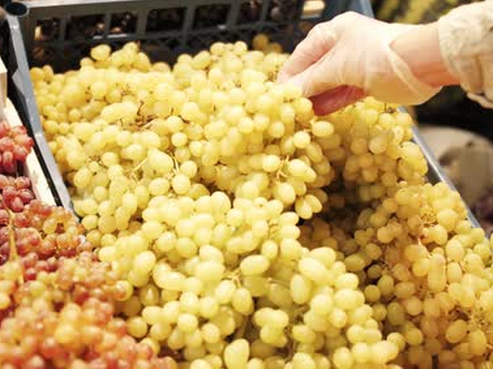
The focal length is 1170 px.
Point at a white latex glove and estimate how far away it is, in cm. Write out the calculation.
Position in the image: (354, 64)
Edge pixels: (288, 59), (440, 89)
Apparent size = sqrt((440 - 288)^2 + (89 - 59)^2) = 155 px
Actual size ≈ 14.7 cm
Distance from the camera = focal length * actual size / apparent size = 1170 * 14.7 / 155 = 111.0 cm
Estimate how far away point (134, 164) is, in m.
1.15
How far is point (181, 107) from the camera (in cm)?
115.4
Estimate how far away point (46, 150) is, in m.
1.23
